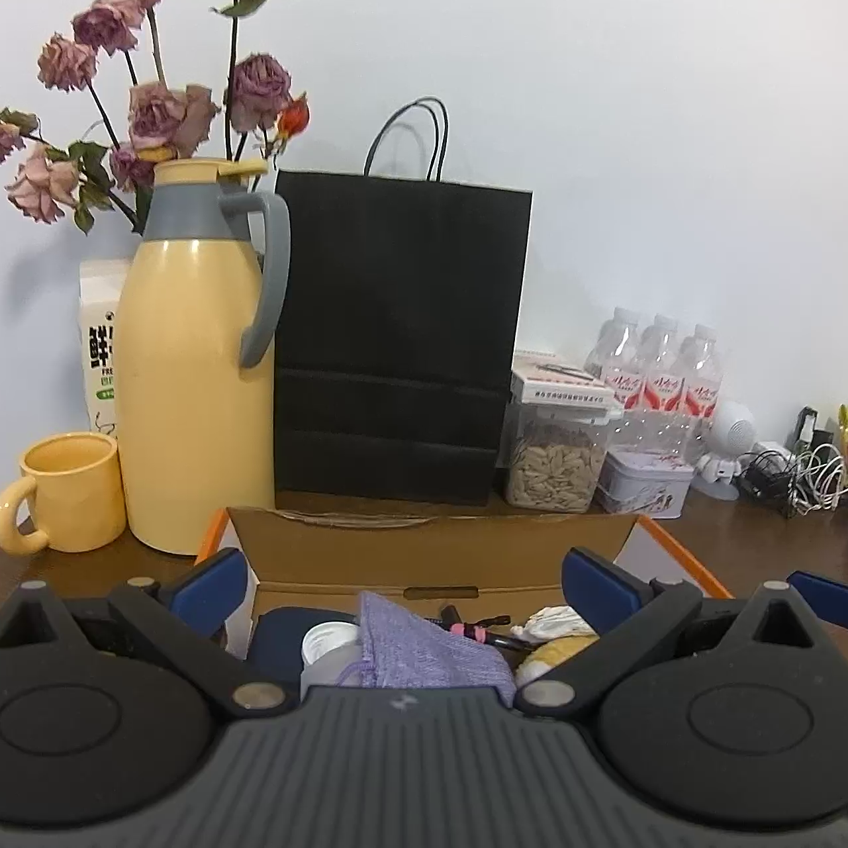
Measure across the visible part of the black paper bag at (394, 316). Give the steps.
Actual size: about 32.4 cm
Edges: (381, 496), (404, 180)
Size in the image = sqrt((404 - 381)^2 + (496 - 180)^2) = 317 px
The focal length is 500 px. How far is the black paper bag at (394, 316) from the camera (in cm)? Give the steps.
Depth = focal length * actual size / size in the image = 500 * 32.4 / 317 = 51.1 cm
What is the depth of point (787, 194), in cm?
51.7
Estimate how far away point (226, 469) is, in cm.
36.7
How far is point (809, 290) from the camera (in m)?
0.56
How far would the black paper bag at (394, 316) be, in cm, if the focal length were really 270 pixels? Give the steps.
Depth = focal length * actual size / size in the image = 270 * 32.4 / 317 = 27.6 cm
